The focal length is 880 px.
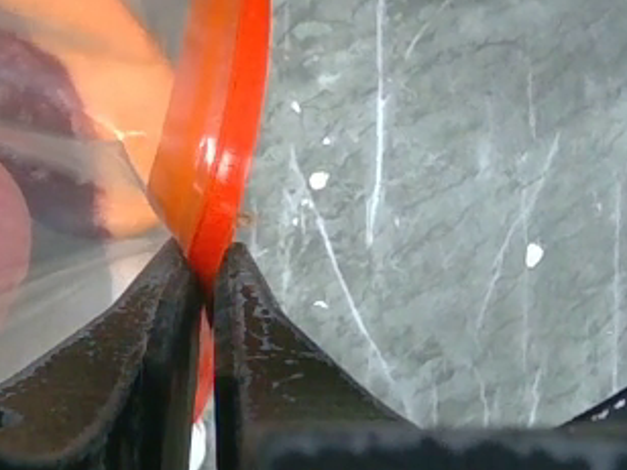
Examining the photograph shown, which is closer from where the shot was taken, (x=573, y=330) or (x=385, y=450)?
(x=385, y=450)

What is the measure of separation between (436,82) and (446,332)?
10.1cm

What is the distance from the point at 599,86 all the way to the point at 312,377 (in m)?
0.346

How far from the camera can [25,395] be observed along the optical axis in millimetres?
82

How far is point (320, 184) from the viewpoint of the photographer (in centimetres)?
33.5

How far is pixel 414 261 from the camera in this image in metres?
0.355

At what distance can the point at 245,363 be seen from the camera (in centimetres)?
9.3

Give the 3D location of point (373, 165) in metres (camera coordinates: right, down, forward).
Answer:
(0.023, -0.028, 0.345)

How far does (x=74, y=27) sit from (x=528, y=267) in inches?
8.73

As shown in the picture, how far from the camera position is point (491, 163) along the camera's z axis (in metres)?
0.372

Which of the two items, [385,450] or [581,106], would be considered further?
[581,106]

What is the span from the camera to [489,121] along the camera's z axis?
1.219 feet

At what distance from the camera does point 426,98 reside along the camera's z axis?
356 mm

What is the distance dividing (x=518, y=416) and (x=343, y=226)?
11.3 centimetres

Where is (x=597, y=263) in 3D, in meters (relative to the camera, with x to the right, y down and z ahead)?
(0.124, 0.012, 0.399)

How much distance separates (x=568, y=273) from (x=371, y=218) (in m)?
0.101

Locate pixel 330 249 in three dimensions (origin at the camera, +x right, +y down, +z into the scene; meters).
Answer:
(0.006, 0.005, 0.337)

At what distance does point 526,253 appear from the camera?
0.381m

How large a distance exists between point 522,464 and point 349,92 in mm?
312

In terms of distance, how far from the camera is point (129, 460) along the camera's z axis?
64 millimetres
